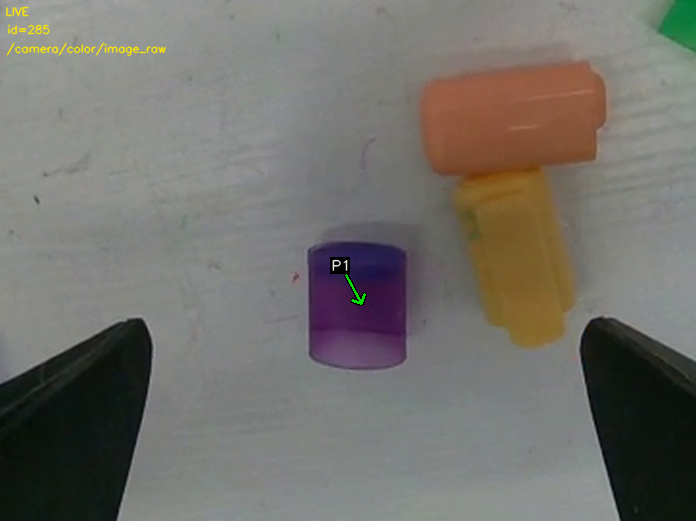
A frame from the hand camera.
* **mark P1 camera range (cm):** 19.4
